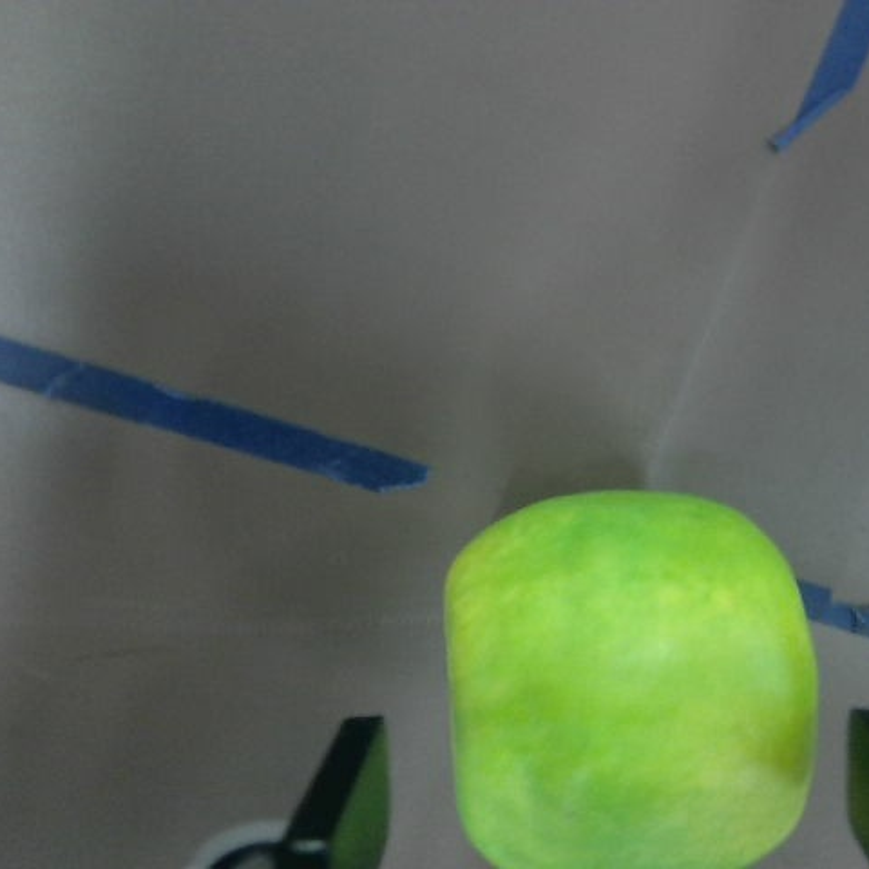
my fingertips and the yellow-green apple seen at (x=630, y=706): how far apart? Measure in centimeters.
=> 1.8
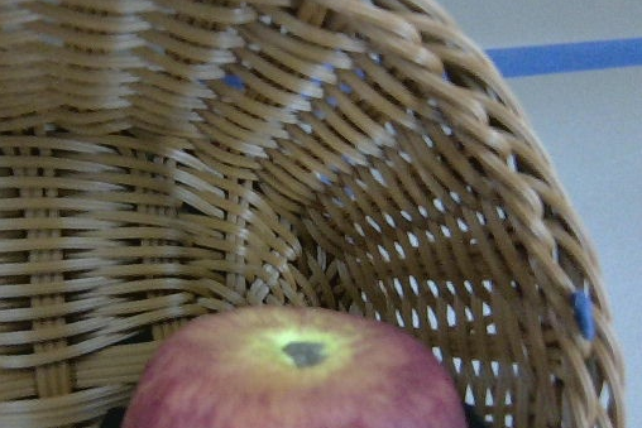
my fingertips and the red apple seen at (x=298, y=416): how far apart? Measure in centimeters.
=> 4.9
